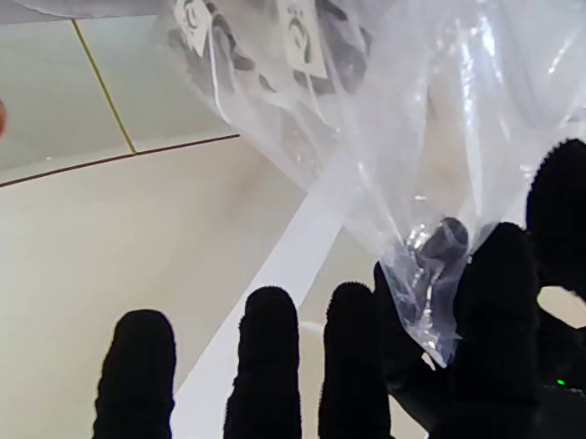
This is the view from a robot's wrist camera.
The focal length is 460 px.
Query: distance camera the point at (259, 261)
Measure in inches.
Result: 17.3
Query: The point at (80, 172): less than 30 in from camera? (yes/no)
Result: yes
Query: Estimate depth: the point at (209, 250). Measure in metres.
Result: 0.426
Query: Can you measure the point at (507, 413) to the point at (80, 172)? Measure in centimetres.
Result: 38.4
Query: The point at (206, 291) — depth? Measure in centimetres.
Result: 41.3
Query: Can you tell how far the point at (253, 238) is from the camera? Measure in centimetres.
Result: 44.5
